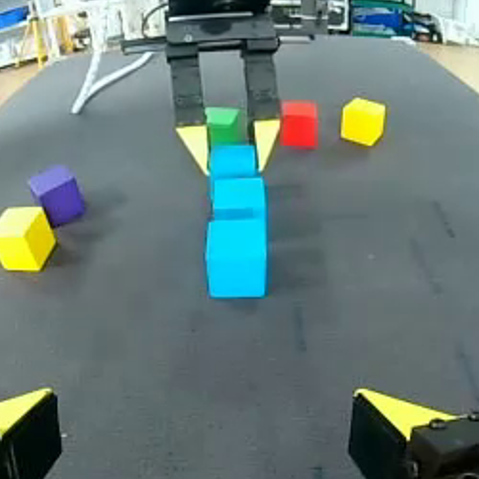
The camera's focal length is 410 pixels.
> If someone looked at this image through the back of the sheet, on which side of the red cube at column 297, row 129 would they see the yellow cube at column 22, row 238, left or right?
Right
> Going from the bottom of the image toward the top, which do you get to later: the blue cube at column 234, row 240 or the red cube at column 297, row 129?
The red cube
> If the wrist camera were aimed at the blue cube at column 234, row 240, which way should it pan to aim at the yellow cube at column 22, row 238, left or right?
Left
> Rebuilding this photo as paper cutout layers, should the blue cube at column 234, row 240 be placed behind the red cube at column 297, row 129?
No
